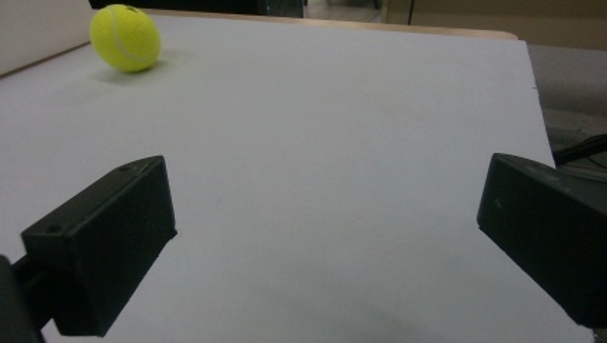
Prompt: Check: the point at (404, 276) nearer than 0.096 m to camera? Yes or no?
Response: No

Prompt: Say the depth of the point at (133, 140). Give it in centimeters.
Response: Around 24.3 cm

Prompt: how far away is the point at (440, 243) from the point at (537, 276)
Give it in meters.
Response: Around 0.081 m

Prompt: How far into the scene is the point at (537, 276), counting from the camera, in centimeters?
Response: Around 7.3 cm

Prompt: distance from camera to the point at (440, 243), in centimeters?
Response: Around 15.2 cm

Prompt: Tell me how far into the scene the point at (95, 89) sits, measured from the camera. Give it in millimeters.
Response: Around 322 mm

